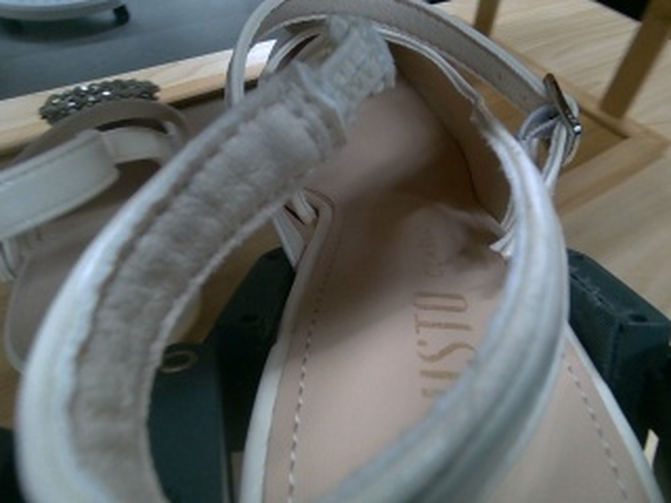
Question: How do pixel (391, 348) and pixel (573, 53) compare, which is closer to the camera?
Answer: Pixel (391, 348), I think.

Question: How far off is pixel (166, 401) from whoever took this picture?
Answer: 0.061 metres.

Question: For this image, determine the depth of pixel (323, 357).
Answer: 0.074 metres.

